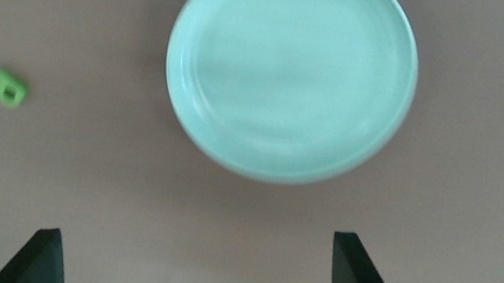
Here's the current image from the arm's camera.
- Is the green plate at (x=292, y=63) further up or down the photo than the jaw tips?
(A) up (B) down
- A
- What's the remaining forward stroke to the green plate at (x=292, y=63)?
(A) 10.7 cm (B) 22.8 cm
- B
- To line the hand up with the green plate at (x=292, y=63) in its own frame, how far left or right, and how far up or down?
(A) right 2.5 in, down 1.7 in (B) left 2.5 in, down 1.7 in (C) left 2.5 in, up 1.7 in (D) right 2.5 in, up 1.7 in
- D
